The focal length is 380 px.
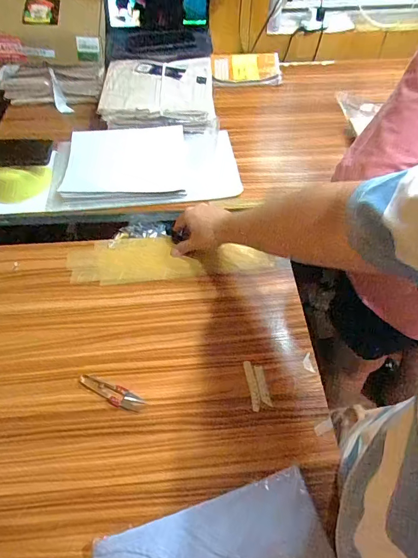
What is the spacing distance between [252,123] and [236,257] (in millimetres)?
431

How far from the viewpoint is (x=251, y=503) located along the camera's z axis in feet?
1.45

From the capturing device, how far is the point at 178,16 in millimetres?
958

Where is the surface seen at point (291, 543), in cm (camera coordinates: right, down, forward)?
(9.0, 28.9, 41.8)

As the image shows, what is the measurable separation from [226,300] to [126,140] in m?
0.49

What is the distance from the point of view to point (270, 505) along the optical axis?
0.44m

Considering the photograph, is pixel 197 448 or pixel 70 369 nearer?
pixel 197 448

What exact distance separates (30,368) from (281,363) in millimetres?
383

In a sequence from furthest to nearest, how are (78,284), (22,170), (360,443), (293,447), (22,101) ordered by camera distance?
1. (22,101)
2. (22,170)
3. (78,284)
4. (293,447)
5. (360,443)

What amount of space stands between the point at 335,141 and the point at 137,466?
80.4cm

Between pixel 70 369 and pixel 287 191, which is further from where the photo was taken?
pixel 287 191

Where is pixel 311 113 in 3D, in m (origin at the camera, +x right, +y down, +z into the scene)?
(0.262, -0.421, 0.975)

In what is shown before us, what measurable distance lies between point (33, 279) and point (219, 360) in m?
0.36

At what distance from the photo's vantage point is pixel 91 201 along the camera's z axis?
77.6 cm

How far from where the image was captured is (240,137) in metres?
0.92

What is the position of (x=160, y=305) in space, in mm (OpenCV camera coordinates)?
(-83, 45, 651)

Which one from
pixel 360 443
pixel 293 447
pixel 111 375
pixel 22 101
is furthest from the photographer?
pixel 22 101

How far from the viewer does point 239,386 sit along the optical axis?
0.57 meters

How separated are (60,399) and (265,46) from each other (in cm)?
107.6

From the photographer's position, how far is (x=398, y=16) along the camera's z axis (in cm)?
110.5

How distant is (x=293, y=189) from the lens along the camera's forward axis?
816 mm

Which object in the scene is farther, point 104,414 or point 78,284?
point 78,284

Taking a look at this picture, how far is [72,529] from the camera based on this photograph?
0.46m
